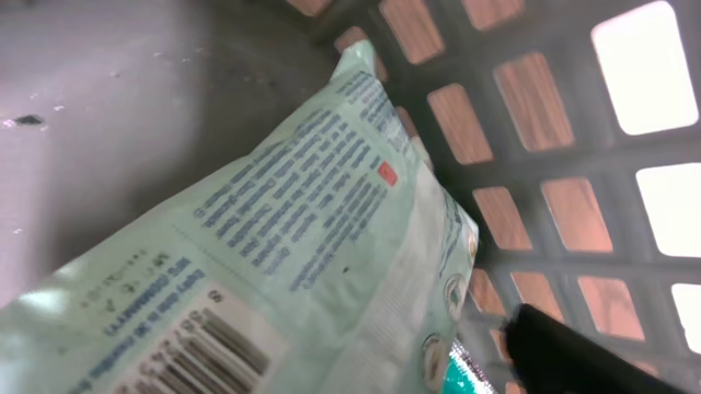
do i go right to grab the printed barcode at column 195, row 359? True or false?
False
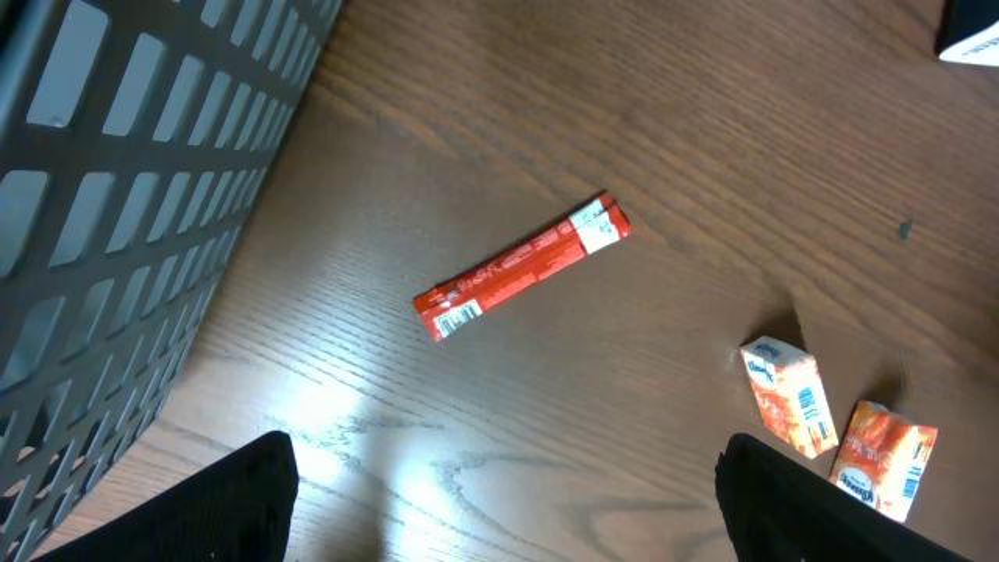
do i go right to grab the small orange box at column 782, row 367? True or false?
True
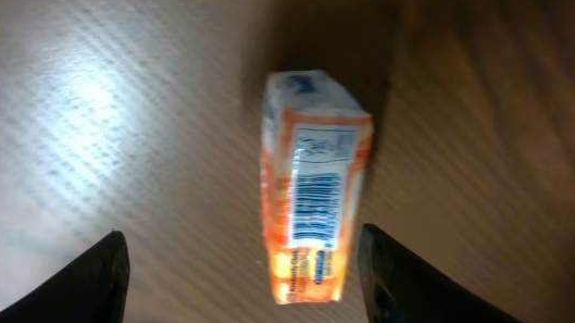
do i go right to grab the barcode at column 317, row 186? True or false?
True
